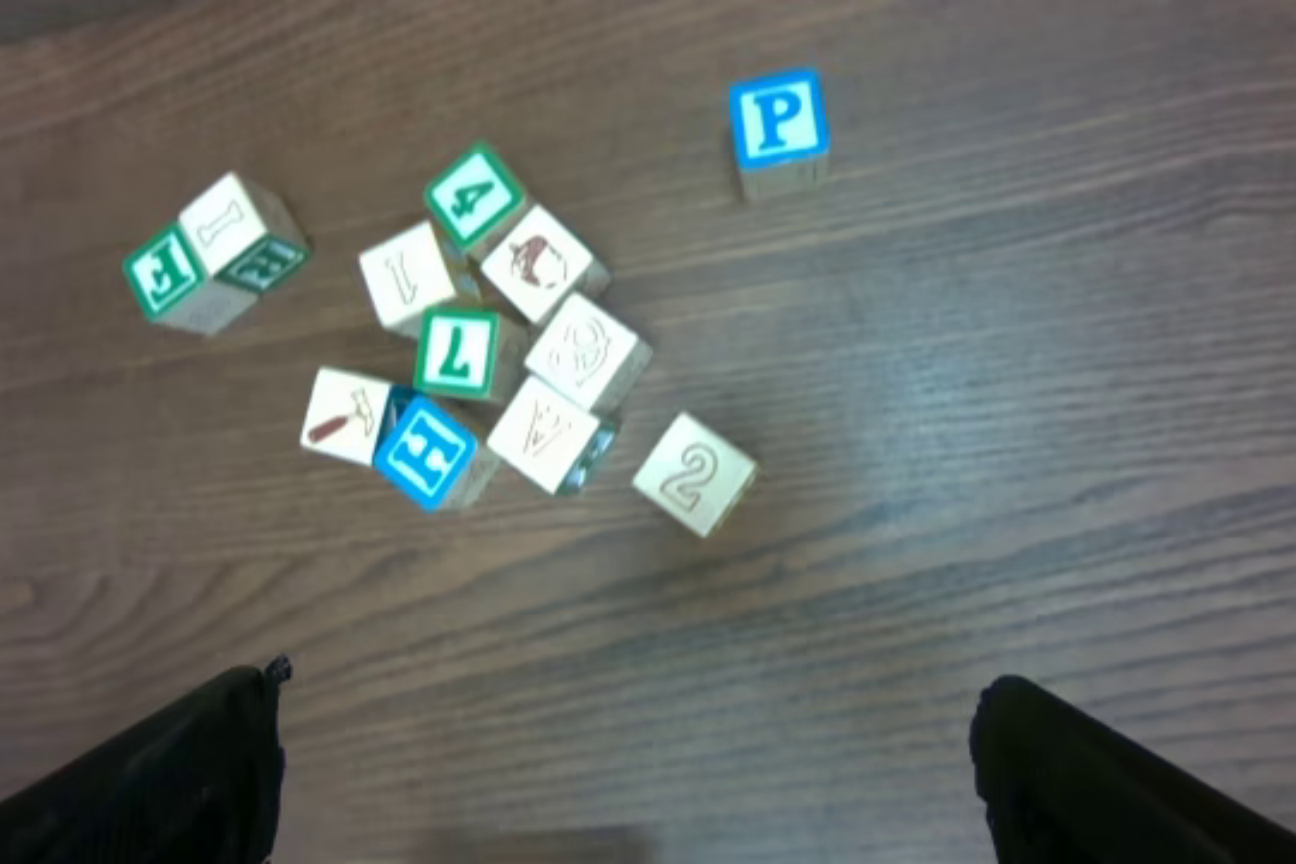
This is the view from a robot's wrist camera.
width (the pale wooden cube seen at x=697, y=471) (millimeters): 31
